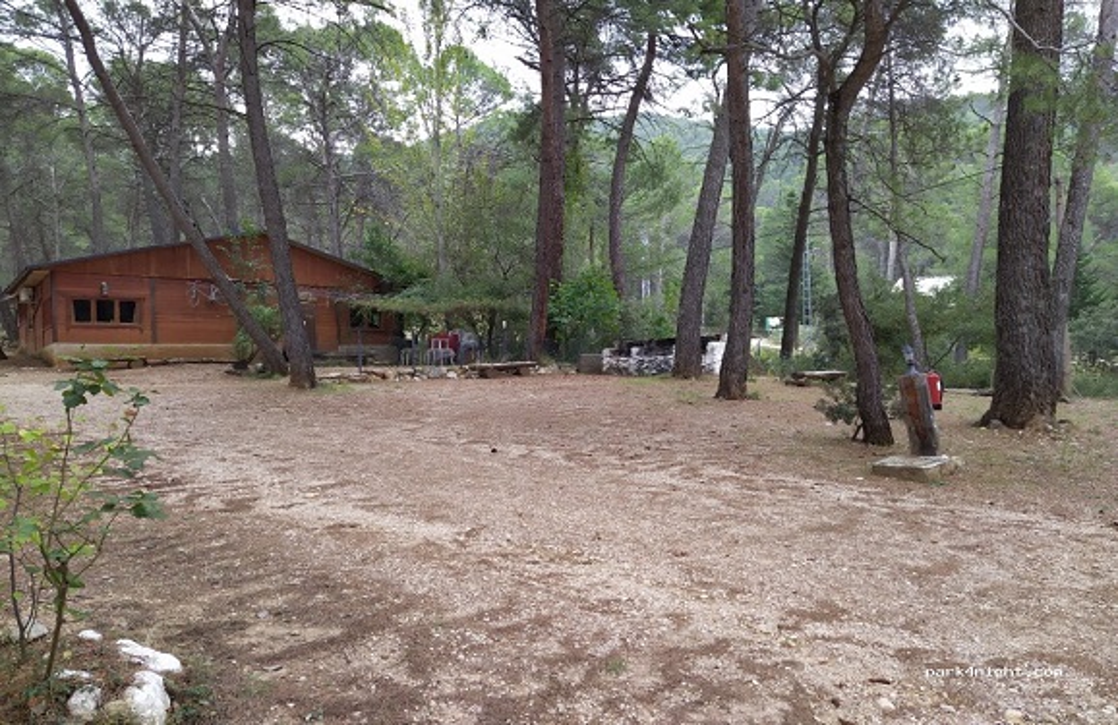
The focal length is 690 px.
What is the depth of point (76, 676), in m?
2.01
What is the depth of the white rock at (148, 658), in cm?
226.0
